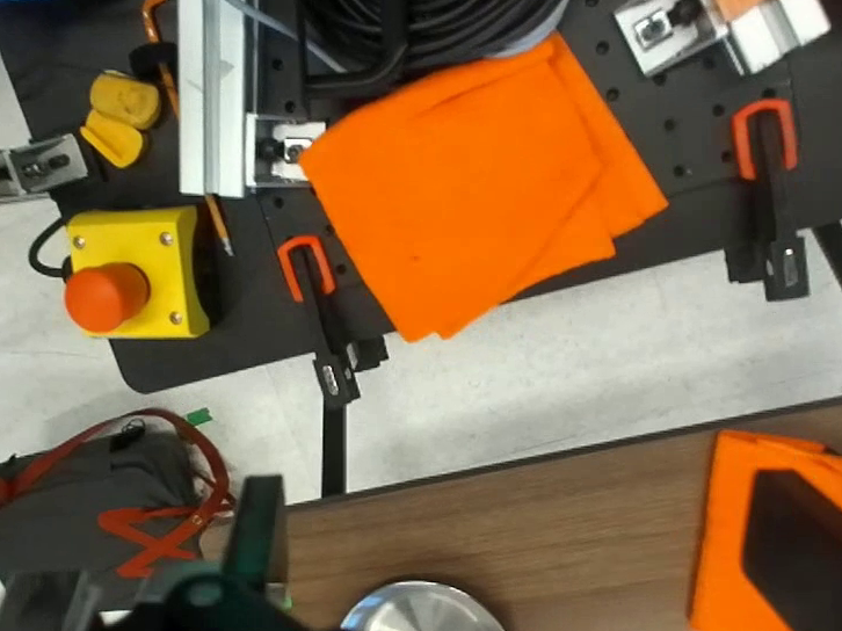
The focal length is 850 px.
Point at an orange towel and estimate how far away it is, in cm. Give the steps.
Position in the image: (478, 178)
Opposite edges: (347, 251), (613, 118)
Size in pixels = sqrt((613 - 347)^2 + (251 - 118)^2) = 297 px
Actual size ≈ 17.0 cm
Distance = focal length * actual size / size in pixels = 850 * 17.0 / 297 = 48.7 cm
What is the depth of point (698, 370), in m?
1.311
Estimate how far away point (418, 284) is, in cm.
52.6
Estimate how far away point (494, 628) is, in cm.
64.8
